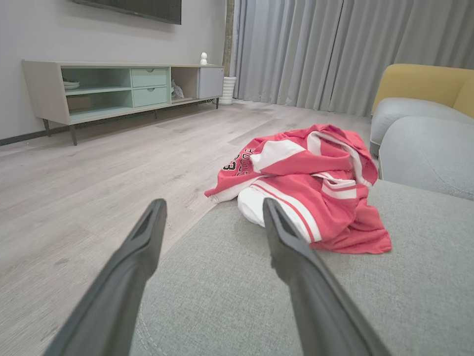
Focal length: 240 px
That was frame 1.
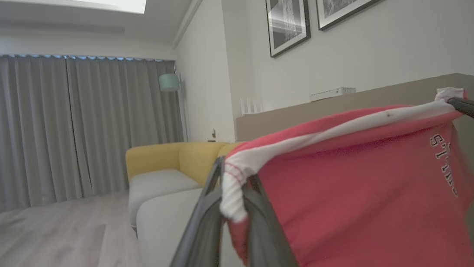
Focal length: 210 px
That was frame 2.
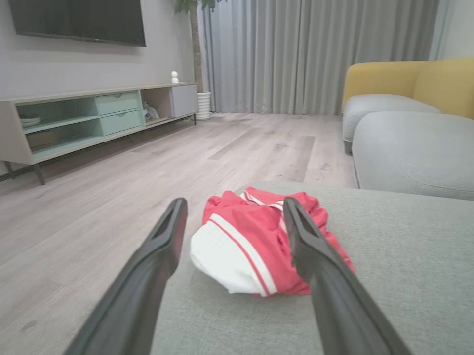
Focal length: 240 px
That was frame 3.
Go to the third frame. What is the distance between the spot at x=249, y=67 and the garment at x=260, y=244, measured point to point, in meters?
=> 3.86 m
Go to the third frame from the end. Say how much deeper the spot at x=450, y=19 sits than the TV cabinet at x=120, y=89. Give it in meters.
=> It's 1.05 m farther away.
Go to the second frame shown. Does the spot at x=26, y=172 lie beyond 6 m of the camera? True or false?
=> False.
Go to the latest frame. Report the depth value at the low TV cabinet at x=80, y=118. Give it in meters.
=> It's roughly 1.74 m from the lens.
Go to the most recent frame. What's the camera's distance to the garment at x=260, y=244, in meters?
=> Maybe 0.24 m.
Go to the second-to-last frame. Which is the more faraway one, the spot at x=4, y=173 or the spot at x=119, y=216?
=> The spot at x=4, y=173 is further away.
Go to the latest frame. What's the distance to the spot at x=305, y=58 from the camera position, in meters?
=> Looks like 3.41 m.
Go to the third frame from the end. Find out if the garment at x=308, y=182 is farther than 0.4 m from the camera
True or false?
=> False.
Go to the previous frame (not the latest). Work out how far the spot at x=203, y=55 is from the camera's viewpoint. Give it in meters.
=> About 2.54 m.
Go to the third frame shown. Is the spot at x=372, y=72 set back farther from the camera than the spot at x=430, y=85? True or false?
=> True.
